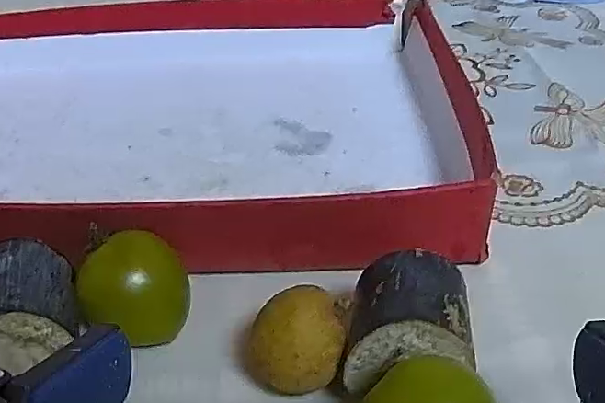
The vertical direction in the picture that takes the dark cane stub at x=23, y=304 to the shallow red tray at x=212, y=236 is up.
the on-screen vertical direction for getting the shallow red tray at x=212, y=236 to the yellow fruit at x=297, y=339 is down
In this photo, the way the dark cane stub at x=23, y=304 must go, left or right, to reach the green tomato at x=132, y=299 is right.
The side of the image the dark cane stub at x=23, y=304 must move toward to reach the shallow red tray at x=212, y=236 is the right.
